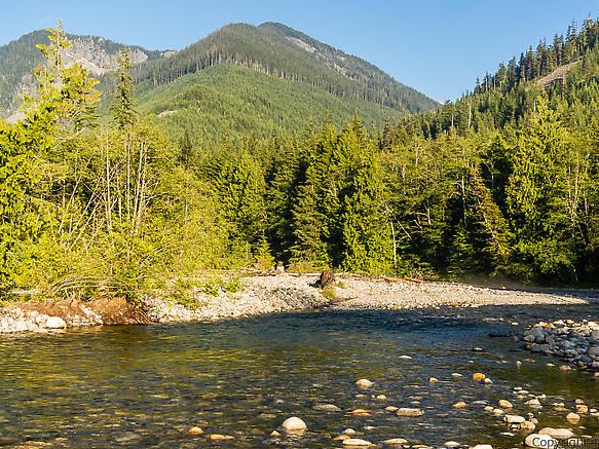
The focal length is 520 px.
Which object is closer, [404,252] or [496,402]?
[496,402]

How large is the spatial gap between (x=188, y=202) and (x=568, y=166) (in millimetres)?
36677

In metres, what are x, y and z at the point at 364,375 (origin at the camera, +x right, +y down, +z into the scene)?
(1.77, 4.14, 14.16)

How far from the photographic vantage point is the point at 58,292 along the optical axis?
23.8 m

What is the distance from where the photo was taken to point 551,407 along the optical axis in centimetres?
1073

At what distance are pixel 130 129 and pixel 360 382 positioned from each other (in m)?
29.1

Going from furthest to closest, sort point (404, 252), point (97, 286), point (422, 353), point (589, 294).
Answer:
point (404, 252)
point (589, 294)
point (97, 286)
point (422, 353)

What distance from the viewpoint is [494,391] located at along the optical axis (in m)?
12.2

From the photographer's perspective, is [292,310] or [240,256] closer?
[292,310]

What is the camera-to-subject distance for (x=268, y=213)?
77.3 meters

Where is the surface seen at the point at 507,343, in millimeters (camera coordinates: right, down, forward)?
(7696, 4419, 19159)

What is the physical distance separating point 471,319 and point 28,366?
1995 centimetres

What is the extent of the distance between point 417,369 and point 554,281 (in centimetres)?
3925

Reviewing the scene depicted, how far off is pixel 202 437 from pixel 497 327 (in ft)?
58.4

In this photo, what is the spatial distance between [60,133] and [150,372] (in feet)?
55.3

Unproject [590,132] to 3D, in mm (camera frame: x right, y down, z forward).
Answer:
(31186, -9906, 55650)

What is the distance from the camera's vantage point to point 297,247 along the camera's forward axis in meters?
61.6

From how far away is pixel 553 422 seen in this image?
9.67 m

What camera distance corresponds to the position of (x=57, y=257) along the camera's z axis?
23.1 meters

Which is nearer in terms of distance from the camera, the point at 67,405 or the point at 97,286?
the point at 67,405

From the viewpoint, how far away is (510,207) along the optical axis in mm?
51230

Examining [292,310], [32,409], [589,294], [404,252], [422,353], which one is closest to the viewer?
[32,409]

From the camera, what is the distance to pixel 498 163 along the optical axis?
2239 inches
